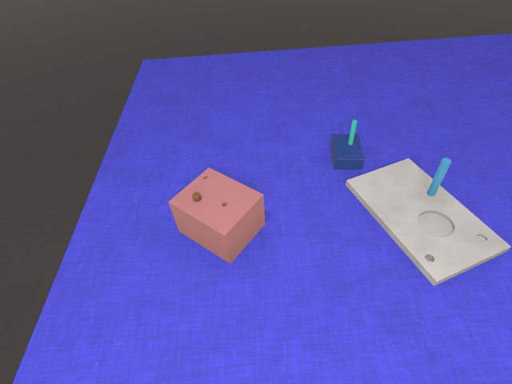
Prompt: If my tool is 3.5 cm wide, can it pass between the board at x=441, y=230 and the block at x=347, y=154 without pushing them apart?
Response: nope

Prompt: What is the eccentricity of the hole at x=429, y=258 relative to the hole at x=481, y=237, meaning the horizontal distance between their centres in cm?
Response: 8.0 cm

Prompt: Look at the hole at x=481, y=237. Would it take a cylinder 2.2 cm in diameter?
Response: nope

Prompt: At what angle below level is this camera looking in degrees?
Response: 46°

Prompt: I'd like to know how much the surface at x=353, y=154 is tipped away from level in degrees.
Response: 0°

